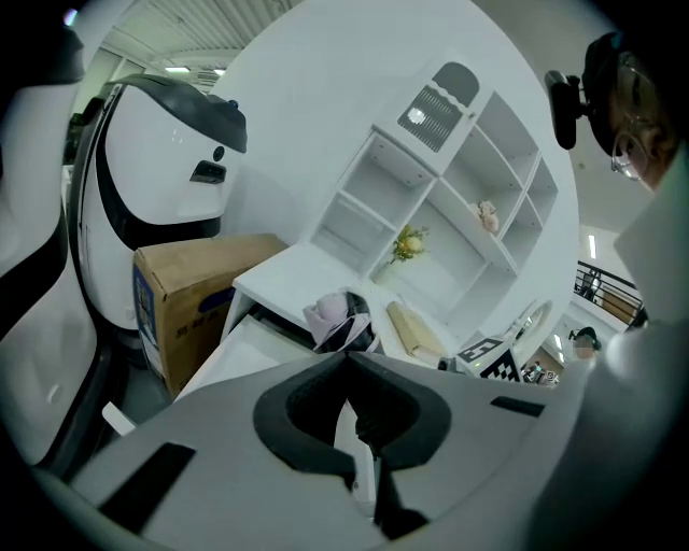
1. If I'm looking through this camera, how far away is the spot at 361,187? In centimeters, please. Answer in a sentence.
I'd estimate 76.1 centimetres.
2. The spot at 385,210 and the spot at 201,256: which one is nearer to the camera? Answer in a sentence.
The spot at 201,256 is in front.
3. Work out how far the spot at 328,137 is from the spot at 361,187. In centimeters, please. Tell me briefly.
approx 32.2 centimetres
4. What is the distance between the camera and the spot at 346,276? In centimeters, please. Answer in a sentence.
It's roughly 64.6 centimetres from the lens.
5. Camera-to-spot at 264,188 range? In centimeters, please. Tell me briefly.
Looks like 77.7 centimetres.
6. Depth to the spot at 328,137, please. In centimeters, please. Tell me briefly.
Estimated at 68.6 centimetres.
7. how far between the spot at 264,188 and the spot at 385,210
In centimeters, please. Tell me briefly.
roughly 66.7 centimetres
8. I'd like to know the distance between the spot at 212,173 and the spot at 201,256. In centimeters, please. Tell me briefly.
Somewhere around 33.1 centimetres.
